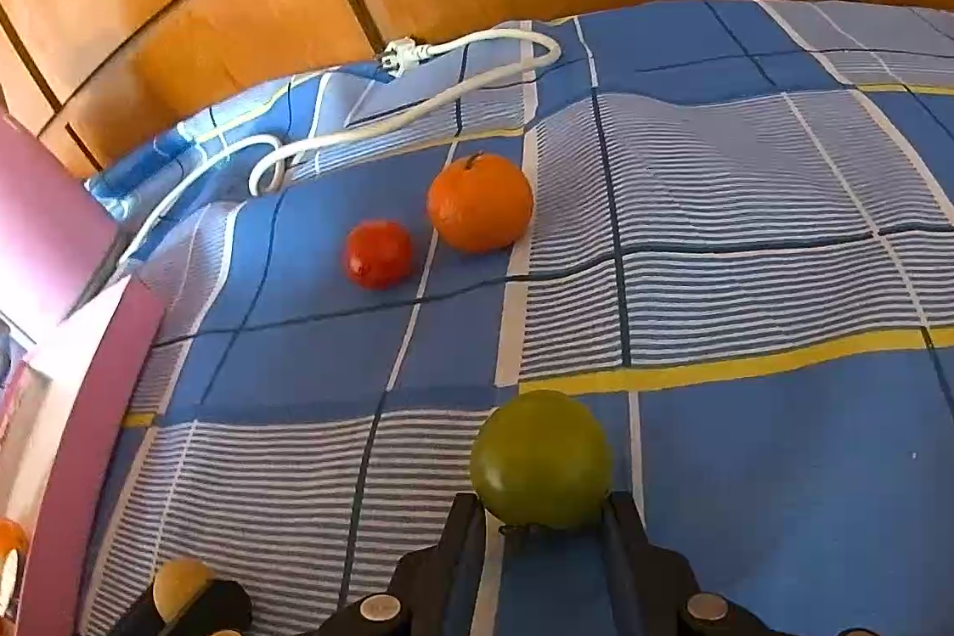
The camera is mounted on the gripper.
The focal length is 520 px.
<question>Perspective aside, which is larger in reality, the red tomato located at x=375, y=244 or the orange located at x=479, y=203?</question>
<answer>the orange</answer>
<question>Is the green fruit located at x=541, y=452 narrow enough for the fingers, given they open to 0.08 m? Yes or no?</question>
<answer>yes</answer>
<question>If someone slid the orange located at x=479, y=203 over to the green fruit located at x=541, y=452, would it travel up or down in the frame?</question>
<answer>down</answer>
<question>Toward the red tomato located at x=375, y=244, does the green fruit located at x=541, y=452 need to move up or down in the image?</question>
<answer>up</answer>
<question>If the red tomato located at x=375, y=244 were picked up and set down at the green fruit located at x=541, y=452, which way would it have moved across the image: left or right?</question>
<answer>right</answer>
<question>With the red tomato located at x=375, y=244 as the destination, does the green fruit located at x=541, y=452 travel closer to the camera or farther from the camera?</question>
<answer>farther</answer>
